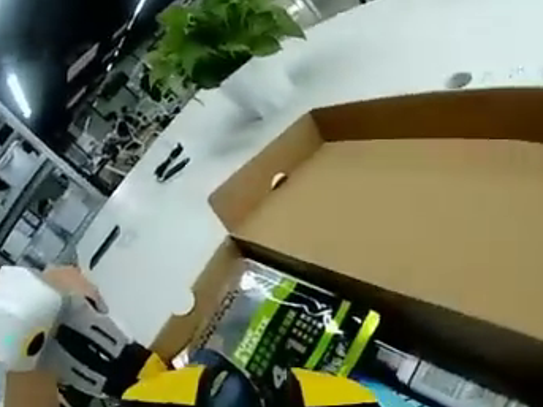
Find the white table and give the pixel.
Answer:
(527, 26)

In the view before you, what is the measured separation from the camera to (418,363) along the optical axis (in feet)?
0.554

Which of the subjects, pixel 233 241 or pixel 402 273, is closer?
pixel 402 273

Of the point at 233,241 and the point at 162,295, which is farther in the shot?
the point at 162,295

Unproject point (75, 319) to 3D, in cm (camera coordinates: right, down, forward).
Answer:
(-16.0, 9.4, 22.7)

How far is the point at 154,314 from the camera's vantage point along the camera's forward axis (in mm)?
481

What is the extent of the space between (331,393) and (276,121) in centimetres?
62.9

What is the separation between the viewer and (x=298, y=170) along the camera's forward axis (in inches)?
13.19

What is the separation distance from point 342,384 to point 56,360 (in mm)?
252

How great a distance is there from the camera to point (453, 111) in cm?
22.5

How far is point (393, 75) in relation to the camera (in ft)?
1.585

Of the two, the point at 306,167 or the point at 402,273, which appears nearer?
the point at 402,273

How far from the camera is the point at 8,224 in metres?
1.933

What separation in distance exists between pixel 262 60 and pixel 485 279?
0.637 meters

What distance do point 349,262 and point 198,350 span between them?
15.5cm

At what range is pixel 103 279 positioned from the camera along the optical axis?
2.559 feet

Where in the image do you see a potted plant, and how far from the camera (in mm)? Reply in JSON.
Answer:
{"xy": [219, 34], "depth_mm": 600}

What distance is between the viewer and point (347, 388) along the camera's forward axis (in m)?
0.090

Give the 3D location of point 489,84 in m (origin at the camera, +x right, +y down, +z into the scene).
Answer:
(0.264, -0.144, 0.318)
